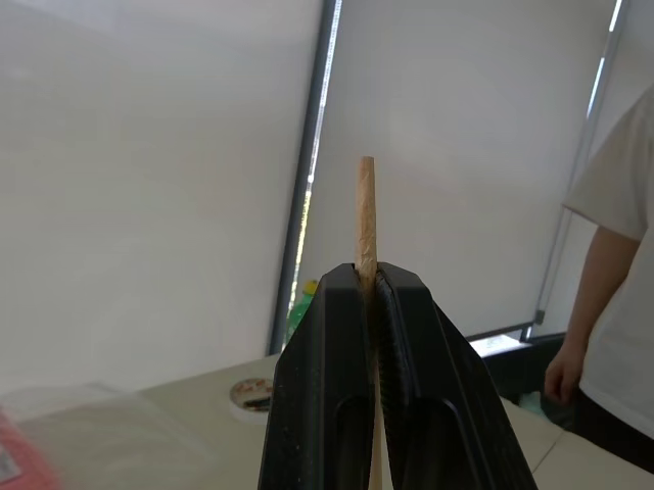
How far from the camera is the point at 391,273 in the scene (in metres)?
0.086

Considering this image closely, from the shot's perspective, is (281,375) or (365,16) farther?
(365,16)

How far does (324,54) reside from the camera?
816 millimetres

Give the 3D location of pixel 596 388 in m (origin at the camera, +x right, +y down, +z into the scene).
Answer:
(0.495, 0.260, 0.733)

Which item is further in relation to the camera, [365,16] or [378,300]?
[365,16]

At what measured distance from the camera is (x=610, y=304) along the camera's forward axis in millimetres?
732

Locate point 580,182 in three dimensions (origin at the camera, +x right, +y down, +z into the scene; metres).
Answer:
(0.505, -0.130, 0.794)

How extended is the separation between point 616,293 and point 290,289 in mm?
643

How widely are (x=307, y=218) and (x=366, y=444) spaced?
84.7 cm

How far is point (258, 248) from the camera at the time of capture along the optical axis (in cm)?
85.1

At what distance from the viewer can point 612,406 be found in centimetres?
70.6

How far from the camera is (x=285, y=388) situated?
0.063 m

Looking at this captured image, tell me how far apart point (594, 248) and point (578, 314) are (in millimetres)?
132

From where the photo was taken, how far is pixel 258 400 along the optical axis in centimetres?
52.2

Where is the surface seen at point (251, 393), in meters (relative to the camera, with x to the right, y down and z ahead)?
(-0.098, 0.194, 0.534)

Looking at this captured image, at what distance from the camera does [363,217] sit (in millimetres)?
98

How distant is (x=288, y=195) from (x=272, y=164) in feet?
0.255

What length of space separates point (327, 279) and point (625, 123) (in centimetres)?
86.5

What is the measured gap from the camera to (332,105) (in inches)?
33.79
